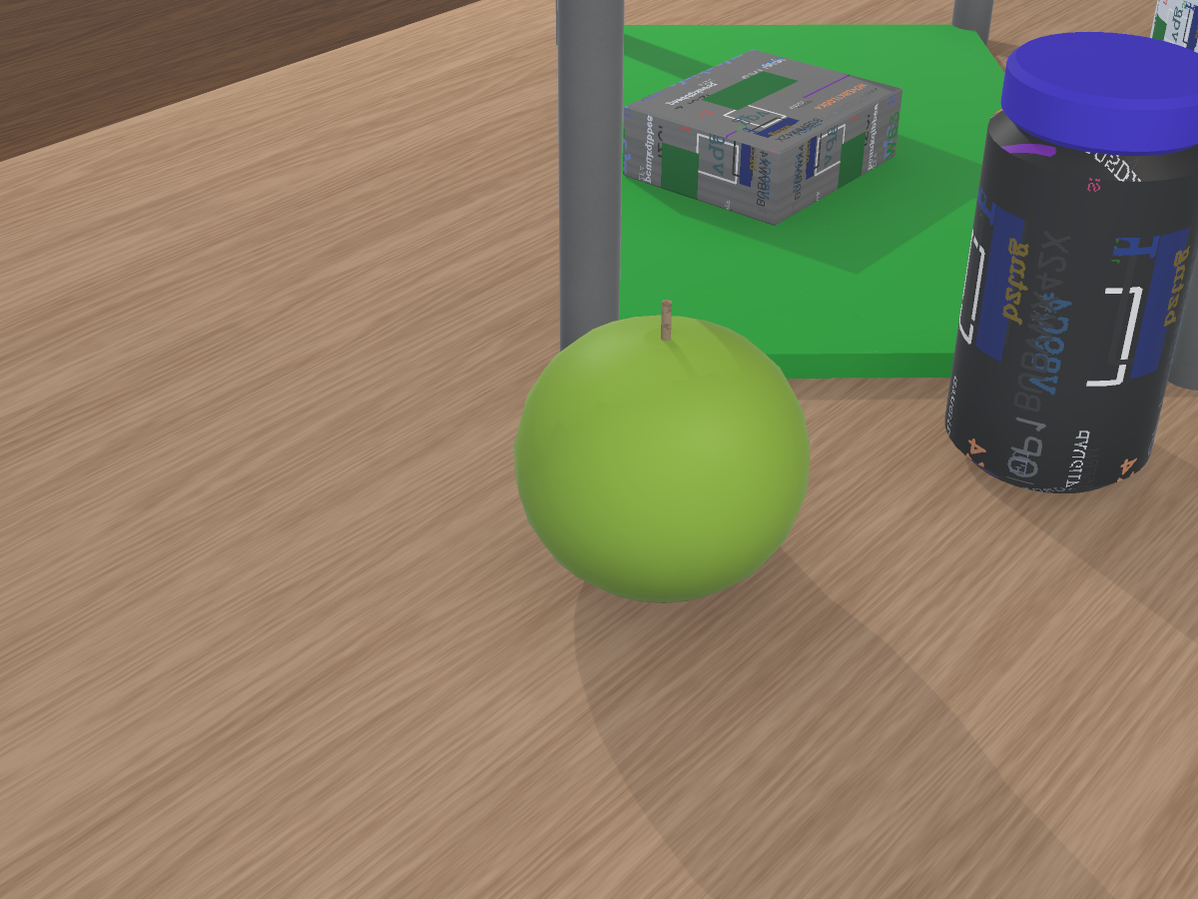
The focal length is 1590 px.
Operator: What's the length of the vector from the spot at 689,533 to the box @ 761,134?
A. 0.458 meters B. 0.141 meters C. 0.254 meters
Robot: C. 0.254 meters
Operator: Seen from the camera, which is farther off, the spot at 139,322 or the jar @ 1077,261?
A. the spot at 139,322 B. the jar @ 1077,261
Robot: A. the spot at 139,322
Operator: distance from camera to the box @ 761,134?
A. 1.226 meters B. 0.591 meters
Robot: B. 0.591 meters
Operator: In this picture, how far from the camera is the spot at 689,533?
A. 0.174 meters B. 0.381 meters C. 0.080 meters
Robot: B. 0.381 meters
